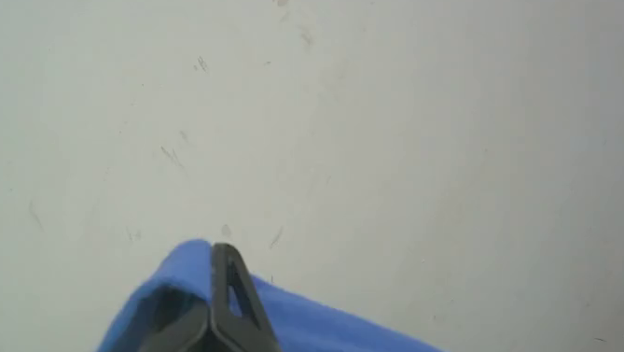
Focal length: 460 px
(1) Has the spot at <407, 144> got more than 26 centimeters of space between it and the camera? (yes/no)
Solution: Yes.
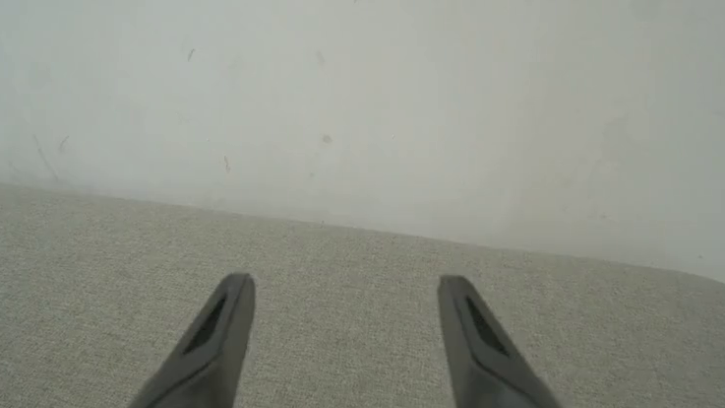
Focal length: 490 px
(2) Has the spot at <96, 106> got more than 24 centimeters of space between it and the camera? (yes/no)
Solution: Yes.
